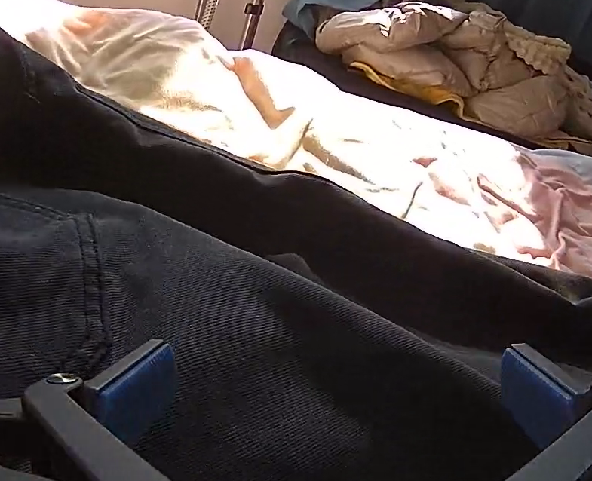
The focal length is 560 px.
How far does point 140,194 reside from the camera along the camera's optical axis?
285mm

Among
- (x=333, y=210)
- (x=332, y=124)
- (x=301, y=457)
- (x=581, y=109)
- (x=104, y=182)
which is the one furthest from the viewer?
(x=581, y=109)

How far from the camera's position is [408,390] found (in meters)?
0.209

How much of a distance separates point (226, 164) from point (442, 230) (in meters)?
0.208

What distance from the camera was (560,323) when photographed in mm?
340

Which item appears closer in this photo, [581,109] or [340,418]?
[340,418]

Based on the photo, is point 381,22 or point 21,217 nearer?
point 21,217

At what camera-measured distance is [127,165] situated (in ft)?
0.932

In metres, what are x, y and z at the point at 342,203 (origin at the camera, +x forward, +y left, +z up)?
(0.334, -0.027, 0.022)

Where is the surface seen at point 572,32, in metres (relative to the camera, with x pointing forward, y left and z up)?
(1.593, -0.892, 0.673)

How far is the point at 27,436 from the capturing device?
0.088 m

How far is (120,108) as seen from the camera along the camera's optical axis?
11.87 inches

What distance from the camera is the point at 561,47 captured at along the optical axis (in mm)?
1246

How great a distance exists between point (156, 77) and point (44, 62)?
0.168 m

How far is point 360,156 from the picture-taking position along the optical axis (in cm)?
45.9

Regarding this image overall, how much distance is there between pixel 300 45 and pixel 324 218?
1066 millimetres

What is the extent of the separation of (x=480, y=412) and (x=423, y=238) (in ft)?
0.476

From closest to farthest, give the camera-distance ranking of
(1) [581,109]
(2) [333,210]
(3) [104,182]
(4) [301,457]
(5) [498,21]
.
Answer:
(4) [301,457] → (3) [104,182] → (2) [333,210] → (5) [498,21] → (1) [581,109]

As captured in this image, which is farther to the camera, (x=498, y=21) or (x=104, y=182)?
(x=498, y=21)

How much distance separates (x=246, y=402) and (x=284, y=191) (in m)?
0.159

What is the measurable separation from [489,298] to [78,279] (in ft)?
0.800

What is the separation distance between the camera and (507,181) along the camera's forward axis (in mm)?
565

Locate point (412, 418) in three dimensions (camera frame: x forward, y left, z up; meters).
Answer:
(0.206, -0.043, -0.069)
